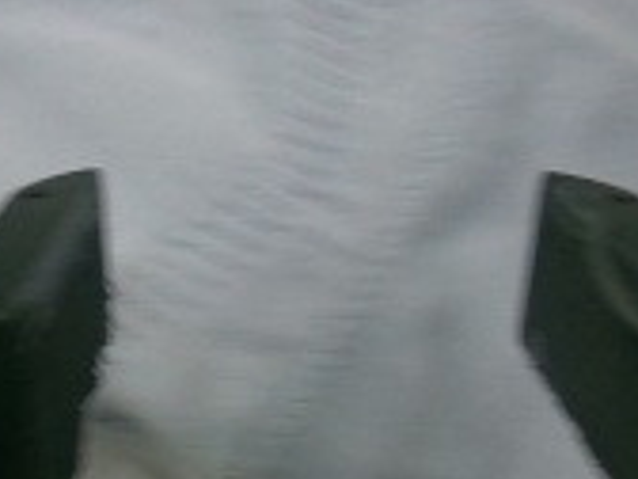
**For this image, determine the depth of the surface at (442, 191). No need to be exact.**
19 cm

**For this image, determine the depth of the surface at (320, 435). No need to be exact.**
15 cm

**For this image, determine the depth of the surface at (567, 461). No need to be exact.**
15 cm

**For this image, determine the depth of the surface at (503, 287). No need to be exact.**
18 cm

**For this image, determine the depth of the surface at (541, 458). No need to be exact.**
15 cm

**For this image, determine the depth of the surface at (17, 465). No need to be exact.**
7 cm

